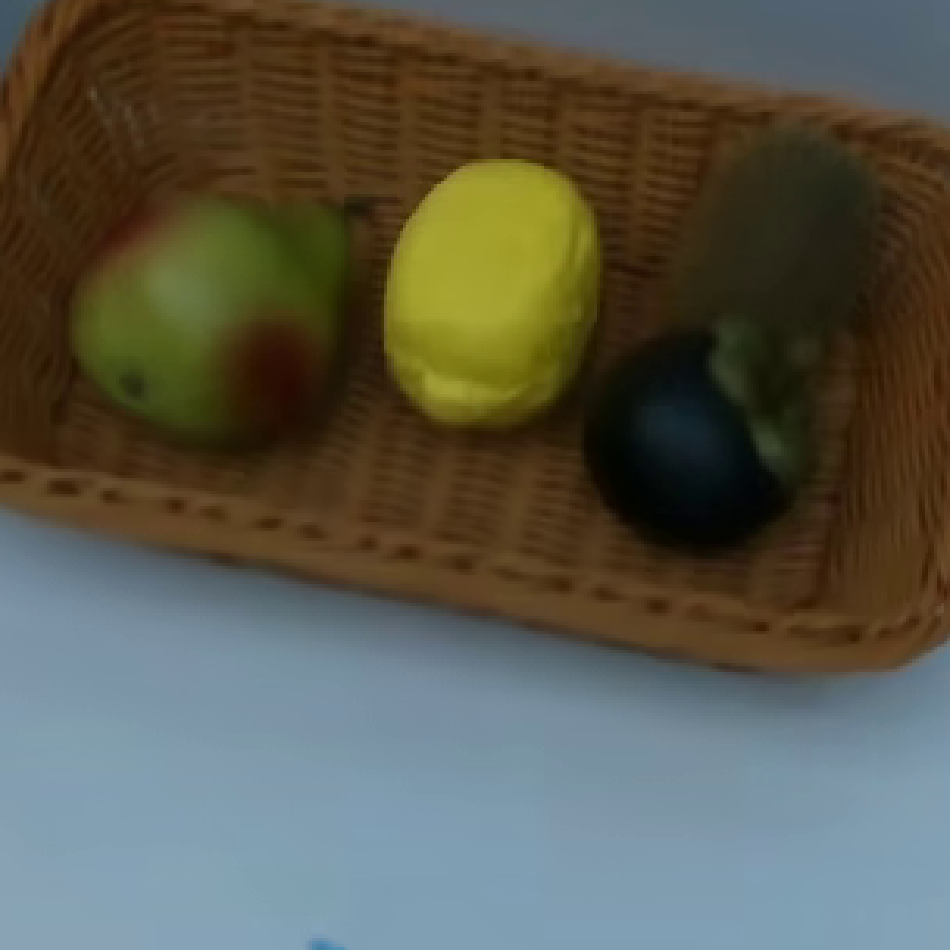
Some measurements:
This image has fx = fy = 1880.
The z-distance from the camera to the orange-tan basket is 606 millimetres.
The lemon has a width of 63 millimetres.
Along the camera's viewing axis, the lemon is 548 millimetres out.
